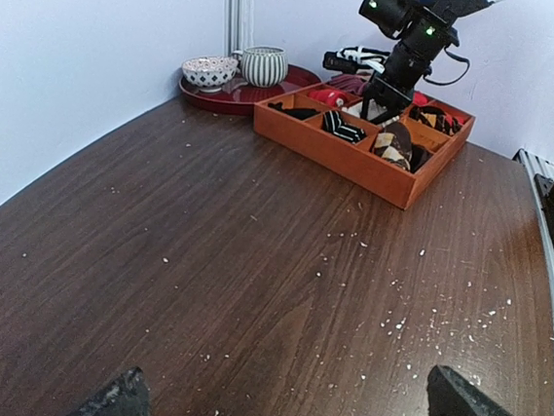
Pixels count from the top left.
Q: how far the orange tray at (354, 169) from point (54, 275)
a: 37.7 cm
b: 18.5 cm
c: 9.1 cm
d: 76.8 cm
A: a: 37.7 cm
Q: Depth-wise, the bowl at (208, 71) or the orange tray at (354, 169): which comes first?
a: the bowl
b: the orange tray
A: b: the orange tray
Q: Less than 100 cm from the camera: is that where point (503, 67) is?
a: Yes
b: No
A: a: Yes
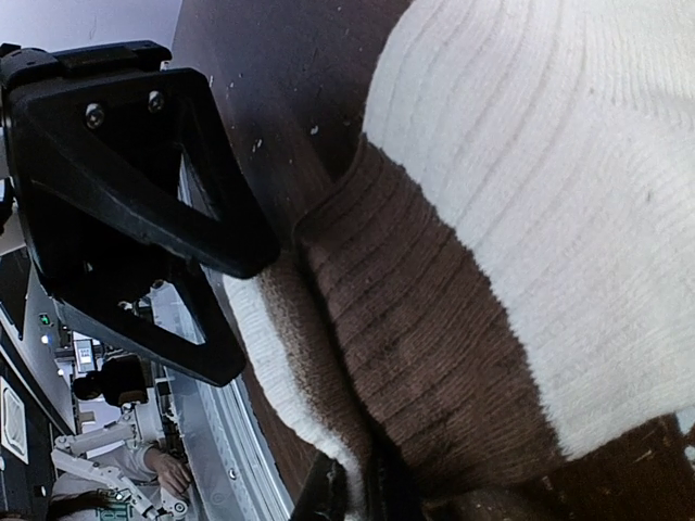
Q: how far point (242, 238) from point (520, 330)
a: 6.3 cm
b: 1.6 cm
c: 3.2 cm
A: a: 6.3 cm
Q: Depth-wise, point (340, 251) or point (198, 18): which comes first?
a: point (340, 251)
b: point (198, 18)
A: a: point (340, 251)
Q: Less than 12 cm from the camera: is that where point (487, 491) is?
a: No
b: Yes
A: b: Yes
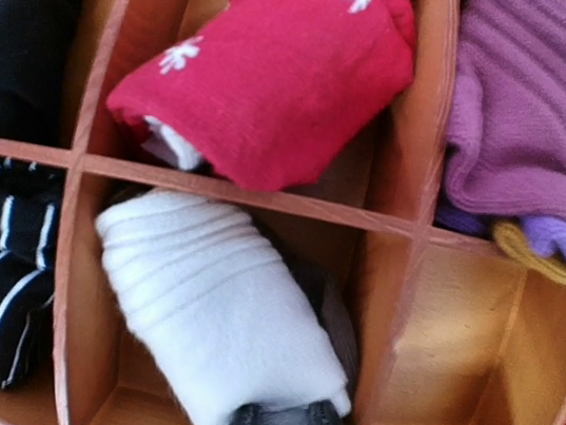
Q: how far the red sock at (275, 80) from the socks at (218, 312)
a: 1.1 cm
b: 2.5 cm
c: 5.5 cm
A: c: 5.5 cm
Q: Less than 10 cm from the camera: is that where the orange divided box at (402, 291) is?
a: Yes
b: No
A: a: Yes
